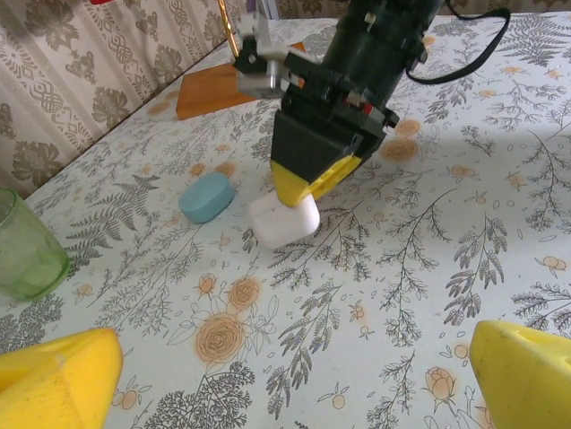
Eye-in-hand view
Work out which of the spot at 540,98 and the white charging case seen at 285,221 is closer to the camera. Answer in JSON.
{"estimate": "white charging case seen at 285,221"}
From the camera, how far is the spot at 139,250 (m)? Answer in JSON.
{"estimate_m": 0.365}
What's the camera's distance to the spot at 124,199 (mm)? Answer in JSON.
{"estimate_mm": 431}
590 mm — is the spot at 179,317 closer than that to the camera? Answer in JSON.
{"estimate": true}
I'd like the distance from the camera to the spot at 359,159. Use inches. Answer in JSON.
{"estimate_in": 10.9}
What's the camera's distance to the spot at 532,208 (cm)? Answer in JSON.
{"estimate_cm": 28.8}
